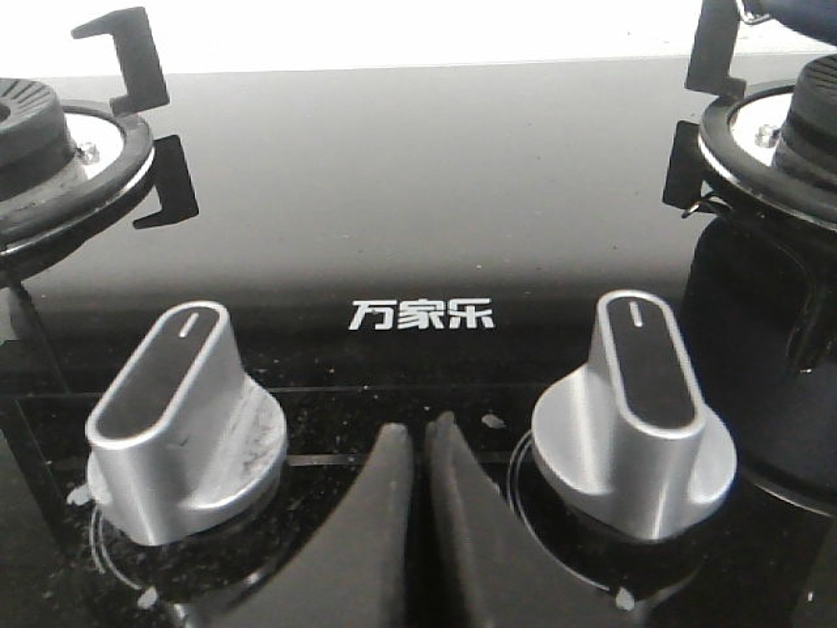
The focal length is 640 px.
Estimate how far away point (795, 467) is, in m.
0.164
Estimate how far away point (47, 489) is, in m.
0.167
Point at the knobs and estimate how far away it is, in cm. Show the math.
Position in the image: (185, 424)
Edges: (131, 354), (225, 522)
Apparent size = √((225 − 131)² + (522 − 354)²) = 193 px
Actual size ≈ 4.3 cm
Depth = focal length × actual size ÷ apparent size = 640 × 4.3 ÷ 193 = 14.3 cm
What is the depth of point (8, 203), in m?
0.271
